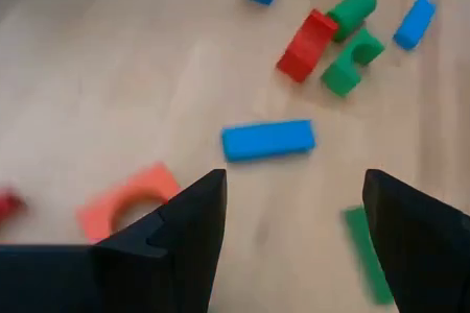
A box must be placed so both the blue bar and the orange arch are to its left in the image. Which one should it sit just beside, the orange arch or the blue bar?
the blue bar
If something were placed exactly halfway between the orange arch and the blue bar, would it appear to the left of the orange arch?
no
